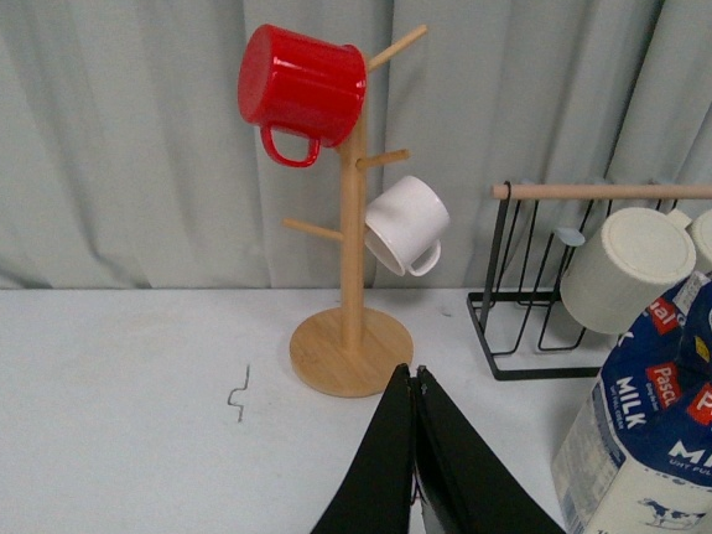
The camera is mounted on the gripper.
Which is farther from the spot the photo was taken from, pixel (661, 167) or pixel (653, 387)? pixel (661, 167)
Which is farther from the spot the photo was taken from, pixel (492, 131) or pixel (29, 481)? pixel (492, 131)
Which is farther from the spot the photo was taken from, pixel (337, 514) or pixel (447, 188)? pixel (447, 188)
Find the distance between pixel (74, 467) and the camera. about 39.9 centimetres
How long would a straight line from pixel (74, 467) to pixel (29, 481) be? about 3.2 centimetres
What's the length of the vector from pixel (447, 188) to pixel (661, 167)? about 22.7 centimetres
